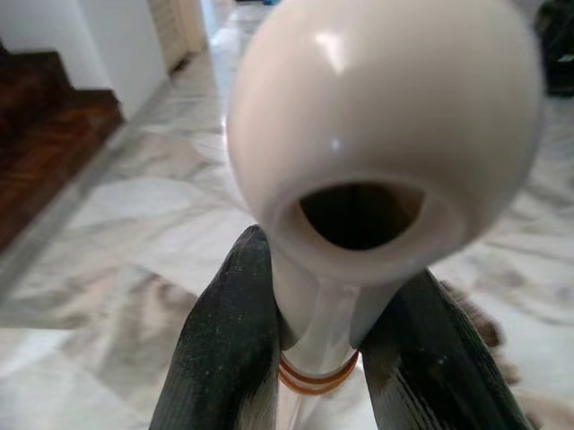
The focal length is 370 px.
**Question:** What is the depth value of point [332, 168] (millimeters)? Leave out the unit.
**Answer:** 55

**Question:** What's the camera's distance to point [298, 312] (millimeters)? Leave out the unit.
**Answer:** 64

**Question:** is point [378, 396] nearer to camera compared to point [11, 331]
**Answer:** yes

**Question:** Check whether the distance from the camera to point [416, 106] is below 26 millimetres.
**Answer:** no

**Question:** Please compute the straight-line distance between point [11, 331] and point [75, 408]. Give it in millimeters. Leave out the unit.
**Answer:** 309

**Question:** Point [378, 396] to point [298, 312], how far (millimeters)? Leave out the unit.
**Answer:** 24

